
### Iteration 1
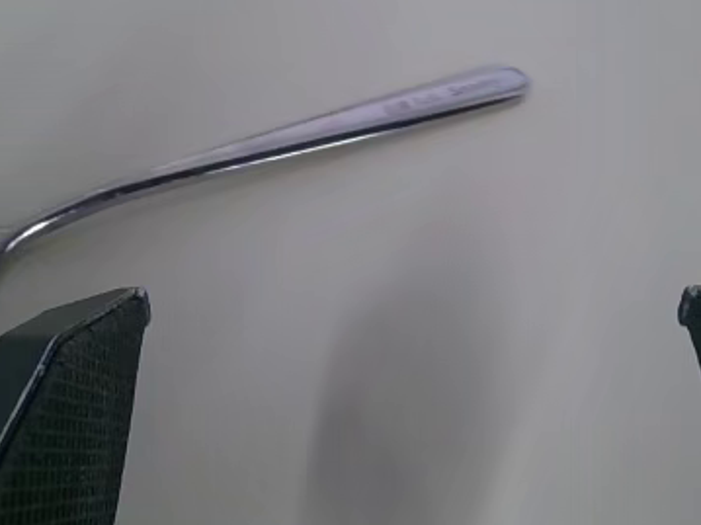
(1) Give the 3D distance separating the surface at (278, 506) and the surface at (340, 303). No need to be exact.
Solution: 4 centimetres
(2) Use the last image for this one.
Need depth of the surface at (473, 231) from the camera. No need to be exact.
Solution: 17 centimetres
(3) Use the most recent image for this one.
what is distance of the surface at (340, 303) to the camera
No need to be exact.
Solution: 16 centimetres

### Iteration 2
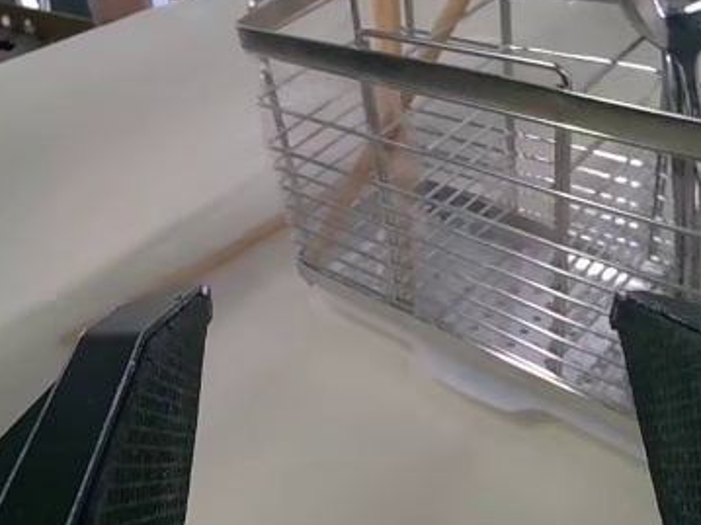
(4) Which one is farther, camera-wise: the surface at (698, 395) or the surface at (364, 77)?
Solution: The surface at (364, 77)
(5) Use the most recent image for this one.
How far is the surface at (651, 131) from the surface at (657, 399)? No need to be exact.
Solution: 13 centimetres
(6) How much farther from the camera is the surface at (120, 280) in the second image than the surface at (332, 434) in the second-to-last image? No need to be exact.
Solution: 27 centimetres

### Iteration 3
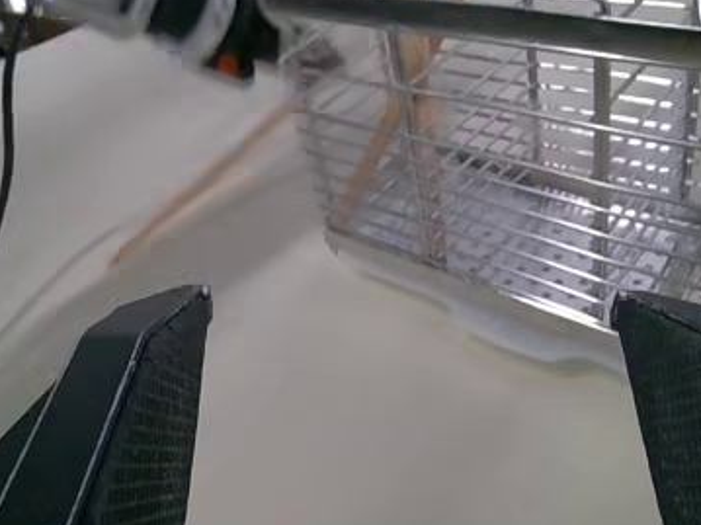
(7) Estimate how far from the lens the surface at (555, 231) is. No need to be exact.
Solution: 30 centimetres
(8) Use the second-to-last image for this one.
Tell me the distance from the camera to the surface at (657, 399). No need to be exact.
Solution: 9 centimetres
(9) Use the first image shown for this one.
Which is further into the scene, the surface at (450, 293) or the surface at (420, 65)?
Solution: The surface at (420, 65)
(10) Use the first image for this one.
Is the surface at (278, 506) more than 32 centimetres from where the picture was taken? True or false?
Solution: False
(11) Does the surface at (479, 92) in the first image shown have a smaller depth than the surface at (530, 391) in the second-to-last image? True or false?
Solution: True
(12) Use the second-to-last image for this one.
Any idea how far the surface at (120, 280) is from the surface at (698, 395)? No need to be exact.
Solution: 36 centimetres
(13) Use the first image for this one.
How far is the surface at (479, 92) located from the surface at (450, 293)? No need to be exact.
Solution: 6 centimetres
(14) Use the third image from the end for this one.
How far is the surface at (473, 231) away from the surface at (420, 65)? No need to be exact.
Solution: 5 centimetres
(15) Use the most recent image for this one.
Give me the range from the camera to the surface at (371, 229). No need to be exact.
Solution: 36 centimetres
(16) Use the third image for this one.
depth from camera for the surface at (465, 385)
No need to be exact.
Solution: 30 centimetres
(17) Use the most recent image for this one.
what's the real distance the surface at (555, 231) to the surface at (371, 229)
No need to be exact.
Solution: 9 centimetres
